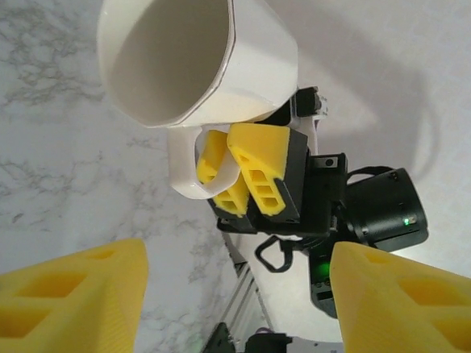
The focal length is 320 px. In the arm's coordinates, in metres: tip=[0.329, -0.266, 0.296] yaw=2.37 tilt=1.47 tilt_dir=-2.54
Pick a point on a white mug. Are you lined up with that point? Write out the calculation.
White mug: at (195, 52)
Where the gripper would land if lowered straight down: left of the picture
Offset right in the picture ≈ -0.018 m (measured parallel to the ground, though from here the point appears right of the landing spot)
Offset up in the picture ≈ 0.130 m
Picture right, in the arm's axes = (cos(yaw), sin(yaw)) = (cos(2.37), sin(2.37)) = (-0.717, 0.697)
Picture up, in the arm's axes = (-sin(yaw), cos(yaw)) = (-0.697, -0.717)
Move = offset right * picture right + offset up * picture up = -0.018 * (-0.717, 0.697) + 0.130 * (-0.697, -0.717) = (-0.078, -0.106) m
New position = tip + move = (0.329, -0.266) + (-0.078, -0.106) = (0.251, -0.372) m
Length of the move = sqrt((-0.078)^2 + (-0.106)^2) = 0.132 m
Lined up (within 0.02 m)? 0.132 >= 0.02, so no
